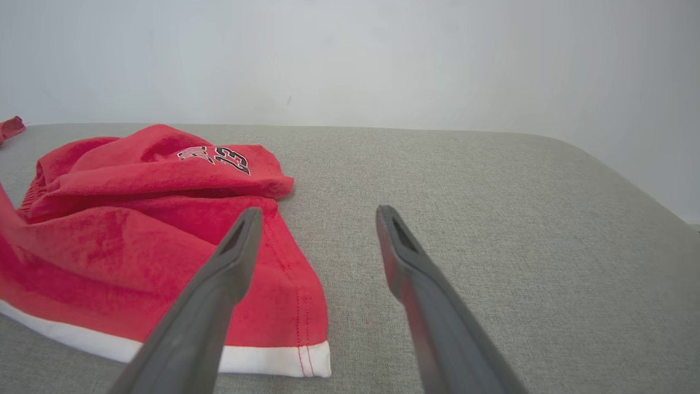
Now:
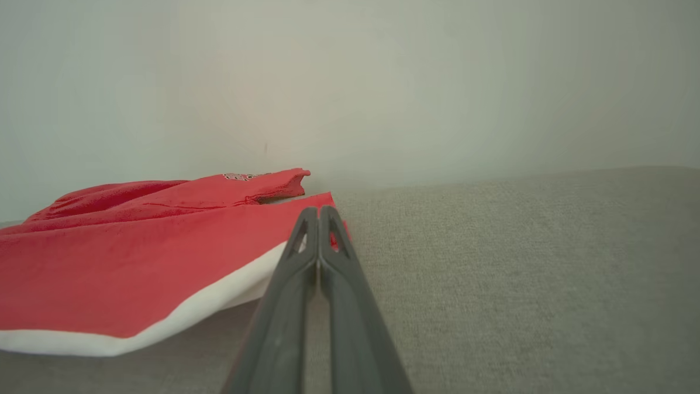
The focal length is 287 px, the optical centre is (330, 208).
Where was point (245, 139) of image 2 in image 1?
[273, 81]
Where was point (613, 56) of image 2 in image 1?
[512, 68]
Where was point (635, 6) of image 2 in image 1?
[527, 40]
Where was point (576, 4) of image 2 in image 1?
[494, 33]
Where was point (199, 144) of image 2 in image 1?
[237, 80]
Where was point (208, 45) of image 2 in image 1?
[263, 9]
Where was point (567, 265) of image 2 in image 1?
[454, 149]
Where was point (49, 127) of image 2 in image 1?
[111, 44]
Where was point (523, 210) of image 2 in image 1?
[442, 134]
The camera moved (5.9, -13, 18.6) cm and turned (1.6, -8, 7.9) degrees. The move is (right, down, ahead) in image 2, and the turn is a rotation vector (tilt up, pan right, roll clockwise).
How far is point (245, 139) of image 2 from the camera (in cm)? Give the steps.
Same point in image 1: (273, 81)
Lens distortion: small
With the camera's turn undone = (273, 81) rotated by (-1.6, 8, -7.9) degrees = (298, 99)
Shift in x = 298 - 245 = 53 px
Pixels from centre = 298 - 330 = -32 px
Depth = (focal length · move right - pixels from centre · move ahead) / shift = (287 · 5.9 - (-32) · 18.6) / 53 = (1693.3 - (-595.2)) / 53 = 2288.5 / 53 = 43.2 cm
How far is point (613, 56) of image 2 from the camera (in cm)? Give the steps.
Same point in image 1: (512, 68)
Lens distortion: too large to triangulate
Depth by eye ≈ 31.1 cm
